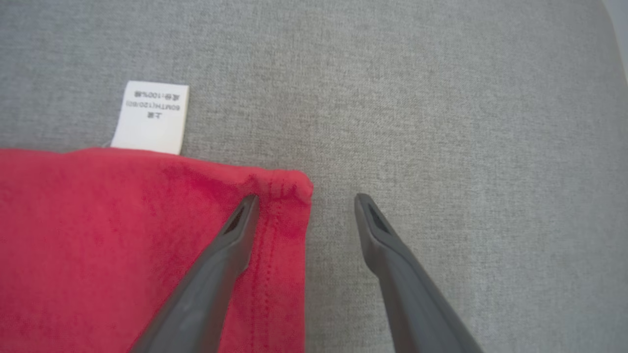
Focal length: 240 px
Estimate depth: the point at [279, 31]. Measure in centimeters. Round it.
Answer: around 12 centimeters
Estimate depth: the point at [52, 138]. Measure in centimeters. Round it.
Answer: around 9 centimeters
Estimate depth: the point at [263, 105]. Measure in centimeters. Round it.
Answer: around 11 centimeters
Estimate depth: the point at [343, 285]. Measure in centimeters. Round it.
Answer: around 11 centimeters
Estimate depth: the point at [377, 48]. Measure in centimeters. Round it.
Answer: around 13 centimeters
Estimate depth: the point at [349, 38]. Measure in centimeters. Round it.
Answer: around 12 centimeters
